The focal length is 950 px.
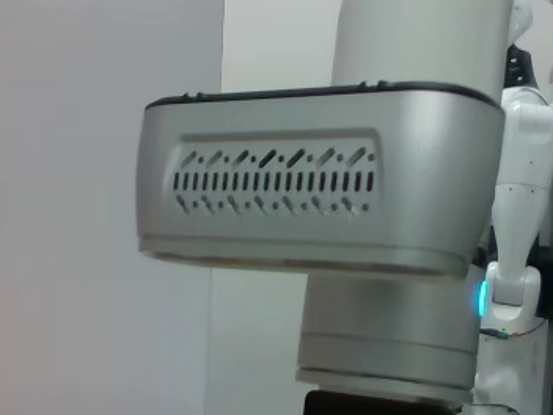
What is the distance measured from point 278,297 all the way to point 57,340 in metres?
2.06

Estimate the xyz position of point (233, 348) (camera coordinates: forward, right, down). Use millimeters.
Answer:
(2846, -129, 422)

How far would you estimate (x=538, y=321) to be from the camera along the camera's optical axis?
1.82 meters

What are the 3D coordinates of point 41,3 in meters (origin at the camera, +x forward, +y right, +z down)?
(0.779, -0.189, -0.164)

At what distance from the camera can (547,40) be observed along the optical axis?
8.907 feet

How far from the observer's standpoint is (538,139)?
1.82 m

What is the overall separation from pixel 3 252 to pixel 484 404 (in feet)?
3.96

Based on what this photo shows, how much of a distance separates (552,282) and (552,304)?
1.77 inches

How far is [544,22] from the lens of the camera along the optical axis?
2.76 meters

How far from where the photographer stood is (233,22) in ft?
9.03

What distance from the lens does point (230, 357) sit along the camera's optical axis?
284.8 centimetres

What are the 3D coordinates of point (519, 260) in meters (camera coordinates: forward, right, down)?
(1.792, 0.449, 0.098)

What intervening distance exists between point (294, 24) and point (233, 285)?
2.542ft

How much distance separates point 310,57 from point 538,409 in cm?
122.5

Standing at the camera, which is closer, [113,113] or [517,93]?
[113,113]

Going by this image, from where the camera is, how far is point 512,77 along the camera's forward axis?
2.02 meters

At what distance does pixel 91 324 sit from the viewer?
79.1 centimetres

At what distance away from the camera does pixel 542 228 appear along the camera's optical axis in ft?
6.63

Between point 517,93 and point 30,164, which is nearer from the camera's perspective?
point 30,164

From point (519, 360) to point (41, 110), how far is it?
126.0 cm
